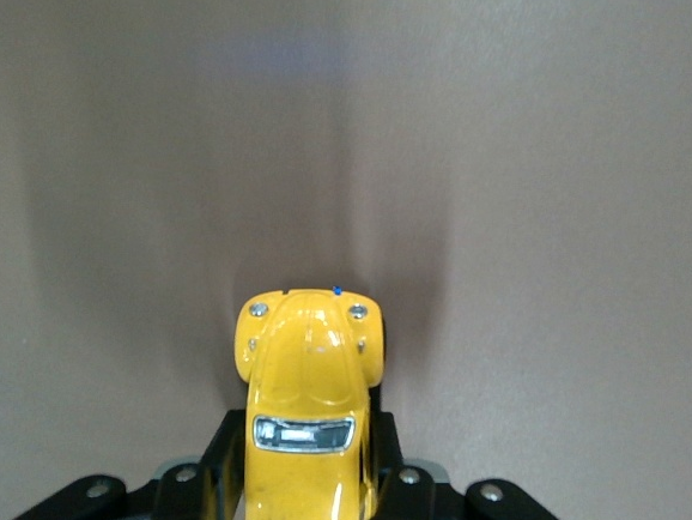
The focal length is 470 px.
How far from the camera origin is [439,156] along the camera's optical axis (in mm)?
143

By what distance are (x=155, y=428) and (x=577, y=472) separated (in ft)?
0.488

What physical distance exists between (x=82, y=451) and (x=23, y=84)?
0.126 metres

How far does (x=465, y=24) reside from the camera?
0.450 feet

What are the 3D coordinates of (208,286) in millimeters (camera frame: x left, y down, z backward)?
(45, 9, -153)

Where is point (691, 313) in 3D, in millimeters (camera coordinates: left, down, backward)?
(-111, 17, -148)

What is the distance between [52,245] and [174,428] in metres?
0.075

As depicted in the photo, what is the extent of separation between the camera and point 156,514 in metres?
0.097

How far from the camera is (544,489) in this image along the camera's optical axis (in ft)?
0.524

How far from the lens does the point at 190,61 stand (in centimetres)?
14.2

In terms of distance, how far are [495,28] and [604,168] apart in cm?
5.4

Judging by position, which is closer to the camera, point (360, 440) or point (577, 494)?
point (360, 440)

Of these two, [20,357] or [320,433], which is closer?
[320,433]

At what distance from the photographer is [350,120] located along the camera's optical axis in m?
0.143

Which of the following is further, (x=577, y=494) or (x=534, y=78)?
(x=577, y=494)

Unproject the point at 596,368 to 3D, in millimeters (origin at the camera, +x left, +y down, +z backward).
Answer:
(-83, 36, -152)

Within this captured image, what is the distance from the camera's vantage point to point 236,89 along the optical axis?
14.3 centimetres

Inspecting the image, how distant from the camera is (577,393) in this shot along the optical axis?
15.4 centimetres

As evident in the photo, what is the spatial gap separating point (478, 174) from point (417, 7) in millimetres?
52

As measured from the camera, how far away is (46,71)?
14.4 centimetres

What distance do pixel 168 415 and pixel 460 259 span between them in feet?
0.374
